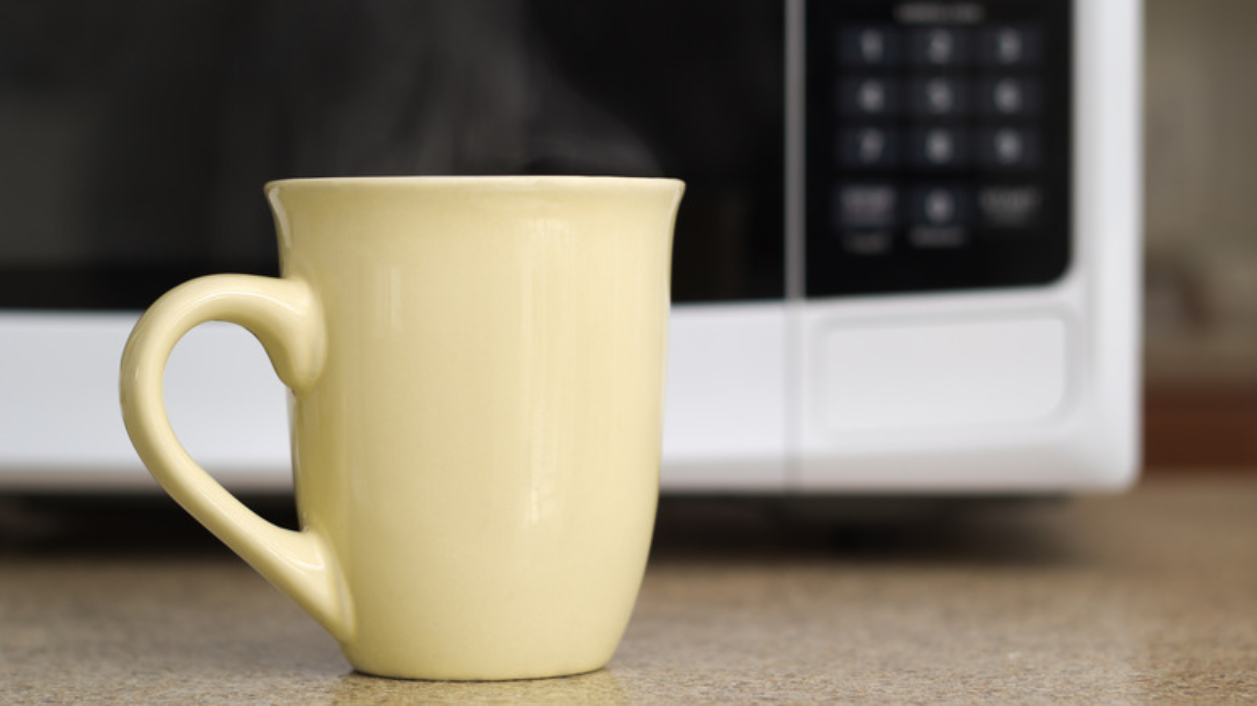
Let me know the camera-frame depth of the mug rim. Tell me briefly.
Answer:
47.1 centimeters or so.
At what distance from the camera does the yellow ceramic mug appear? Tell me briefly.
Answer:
Approximately 47.3 centimeters.
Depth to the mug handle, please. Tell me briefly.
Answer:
Depth: 46.8 centimeters.
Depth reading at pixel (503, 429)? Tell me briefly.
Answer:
Around 47.3 centimeters.
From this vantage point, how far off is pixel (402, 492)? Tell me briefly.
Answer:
It's 47.6 centimeters away.
